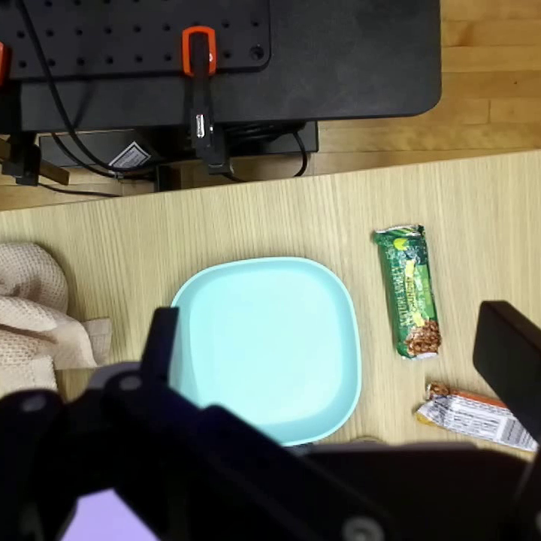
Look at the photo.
Q: An instruction says 'move ___ from the green granola bar to reach the clamp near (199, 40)' in the camera's view. Which word would make it wrong, left or right?
A: right
Q: If the image were cropped to keep only x < width / 2, would the green granola bar be cut out?
A: yes
